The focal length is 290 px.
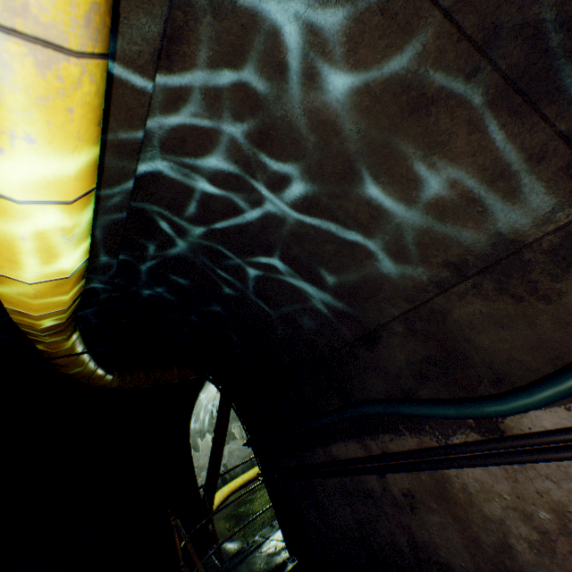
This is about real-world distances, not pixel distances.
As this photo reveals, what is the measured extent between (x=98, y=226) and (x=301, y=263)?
1732 millimetres

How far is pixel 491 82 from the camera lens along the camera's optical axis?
5.04 feet

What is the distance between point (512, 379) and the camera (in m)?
1.97

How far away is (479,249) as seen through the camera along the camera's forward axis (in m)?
1.94

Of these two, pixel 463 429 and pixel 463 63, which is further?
pixel 463 429

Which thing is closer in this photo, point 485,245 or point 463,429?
point 485,245

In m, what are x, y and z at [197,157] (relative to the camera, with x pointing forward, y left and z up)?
(2.10, 0.65, 0.94)

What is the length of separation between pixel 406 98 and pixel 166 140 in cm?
156

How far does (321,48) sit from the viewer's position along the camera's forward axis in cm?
160

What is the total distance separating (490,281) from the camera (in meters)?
1.96

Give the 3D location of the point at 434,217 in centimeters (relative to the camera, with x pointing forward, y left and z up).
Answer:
(202, -105, 48)

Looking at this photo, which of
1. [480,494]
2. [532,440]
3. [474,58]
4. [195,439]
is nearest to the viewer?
[474,58]

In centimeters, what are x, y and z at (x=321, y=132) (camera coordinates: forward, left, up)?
(193, -24, 103)

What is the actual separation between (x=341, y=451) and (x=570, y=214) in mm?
2975

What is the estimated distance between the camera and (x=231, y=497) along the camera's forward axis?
11891 millimetres

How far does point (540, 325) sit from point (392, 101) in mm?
1679

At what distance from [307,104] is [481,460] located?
109 inches

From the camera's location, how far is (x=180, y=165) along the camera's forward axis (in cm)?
214

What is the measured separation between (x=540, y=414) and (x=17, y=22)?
9.82 feet

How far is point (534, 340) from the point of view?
72.9 inches

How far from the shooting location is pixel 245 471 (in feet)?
43.8

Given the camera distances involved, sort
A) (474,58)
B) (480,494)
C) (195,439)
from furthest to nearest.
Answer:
1. (195,439)
2. (480,494)
3. (474,58)

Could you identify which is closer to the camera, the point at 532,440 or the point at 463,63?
the point at 463,63
